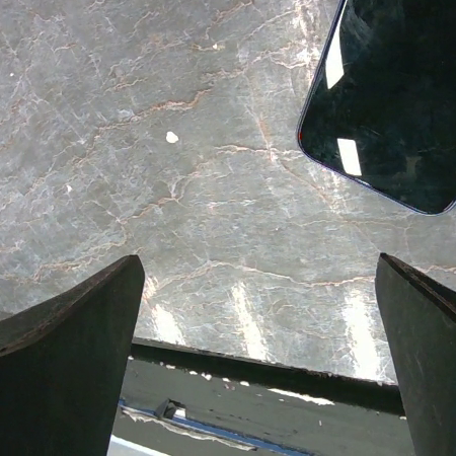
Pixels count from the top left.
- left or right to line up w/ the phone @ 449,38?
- The side of the gripper that the phone @ 449,38 is on is the right.
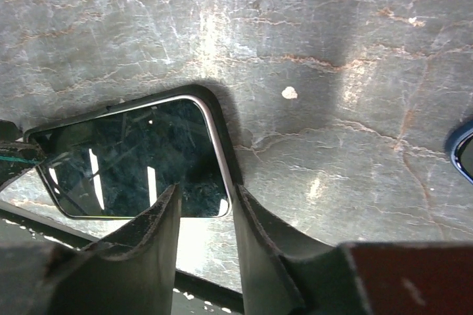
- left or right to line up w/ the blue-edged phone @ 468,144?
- The side of the gripper that the blue-edged phone @ 468,144 is on is the right.
